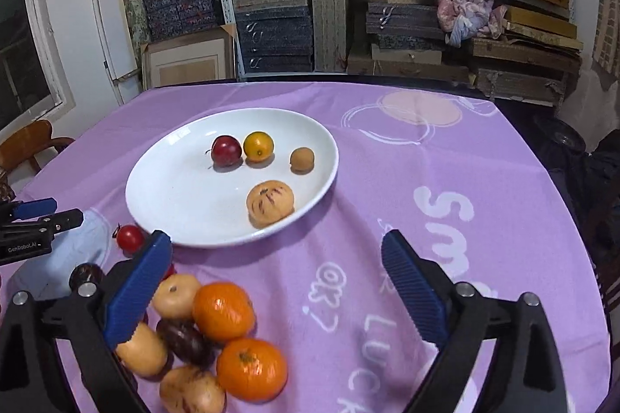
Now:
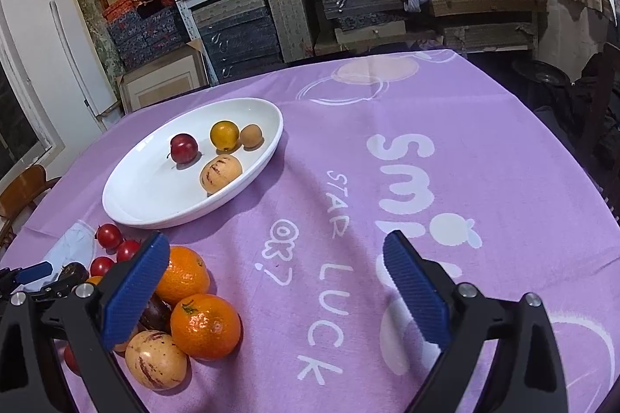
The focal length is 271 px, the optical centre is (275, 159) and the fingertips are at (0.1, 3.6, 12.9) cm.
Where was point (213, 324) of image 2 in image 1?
[267, 371]
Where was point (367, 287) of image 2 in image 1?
[407, 344]
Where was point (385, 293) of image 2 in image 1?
[425, 353]
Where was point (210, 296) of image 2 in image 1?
[260, 340]
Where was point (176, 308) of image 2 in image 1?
[228, 352]
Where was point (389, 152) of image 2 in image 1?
[433, 209]
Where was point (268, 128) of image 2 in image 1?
[321, 157]
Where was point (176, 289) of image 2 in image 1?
[224, 330]
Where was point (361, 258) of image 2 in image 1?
[405, 315]
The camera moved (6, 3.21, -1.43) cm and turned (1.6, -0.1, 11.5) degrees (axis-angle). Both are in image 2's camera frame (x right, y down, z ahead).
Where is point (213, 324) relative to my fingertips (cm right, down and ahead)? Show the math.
Match in image 1: (267, 371)
Lens distortion: too large to triangulate
Depth ≈ 13.8 cm
Right of the camera ≈ -3.7 cm
Down from the camera ≈ 10.0 cm
Offset = (right, down, depth) − fingertips = (-3.7, 10.0, 13.8) − (0.1, 3.6, 12.9) = (-3.8, 6.4, 0.9) cm
If I closed now, would that point be between the fingertips? no
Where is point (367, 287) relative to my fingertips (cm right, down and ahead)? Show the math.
Match in image 1: (407, 344)
Lens distortion: too large to triangulate
Depth ≈ 15.4 cm
Right of the camera ≈ 5.9 cm
Down from the camera ≈ 8.3 cm
Offset = (right, down, depth) − fingertips = (5.9, 8.3, 15.4) − (0.1, 3.6, 12.9) = (5.8, 4.7, 2.5) cm
If I closed now, would that point be between the fingertips? no
